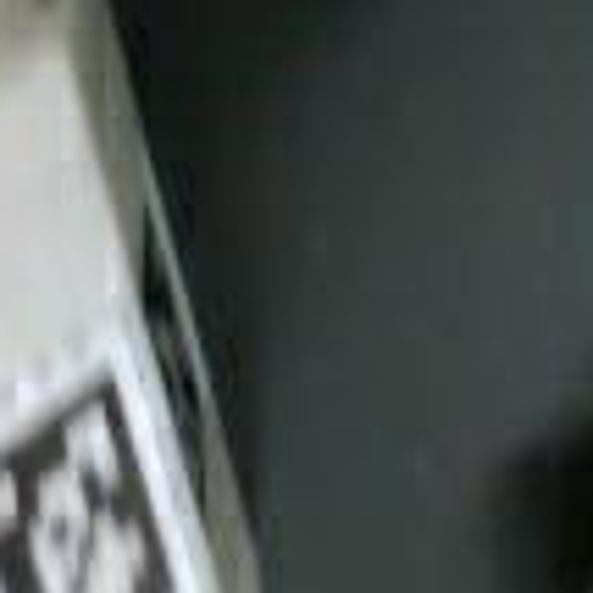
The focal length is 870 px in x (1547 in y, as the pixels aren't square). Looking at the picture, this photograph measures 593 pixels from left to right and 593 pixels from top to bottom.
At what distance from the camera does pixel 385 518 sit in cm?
14.3

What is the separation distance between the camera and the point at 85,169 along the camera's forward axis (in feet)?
0.32

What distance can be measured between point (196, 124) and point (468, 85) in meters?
0.04

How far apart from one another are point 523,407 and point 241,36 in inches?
2.20

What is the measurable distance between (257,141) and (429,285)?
0.096 feet

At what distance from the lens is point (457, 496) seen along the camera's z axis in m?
0.14

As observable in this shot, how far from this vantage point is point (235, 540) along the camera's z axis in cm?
13.0

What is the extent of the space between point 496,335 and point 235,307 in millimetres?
40

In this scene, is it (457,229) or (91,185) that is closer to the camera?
(91,185)

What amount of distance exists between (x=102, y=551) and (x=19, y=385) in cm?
1.6

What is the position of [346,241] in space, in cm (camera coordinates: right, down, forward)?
(0.7, -0.5, 13.2)

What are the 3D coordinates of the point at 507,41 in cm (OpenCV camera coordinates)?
(3.0, -2.0, 12.8)

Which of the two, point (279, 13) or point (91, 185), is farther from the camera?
point (279, 13)

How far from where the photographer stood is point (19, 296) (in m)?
0.10

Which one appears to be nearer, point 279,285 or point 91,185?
point 91,185

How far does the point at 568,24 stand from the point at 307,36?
3.7 centimetres

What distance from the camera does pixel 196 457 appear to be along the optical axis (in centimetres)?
11.7

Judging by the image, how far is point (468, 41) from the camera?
0.13 metres

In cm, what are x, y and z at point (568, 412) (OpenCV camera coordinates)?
(4.2, 1.0, 14.3)

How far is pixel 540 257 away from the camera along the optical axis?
136mm

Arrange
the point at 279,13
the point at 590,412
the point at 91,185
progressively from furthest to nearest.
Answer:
1. the point at 590,412
2. the point at 279,13
3. the point at 91,185

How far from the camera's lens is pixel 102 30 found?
0.11m

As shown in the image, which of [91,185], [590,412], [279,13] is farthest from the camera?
[590,412]
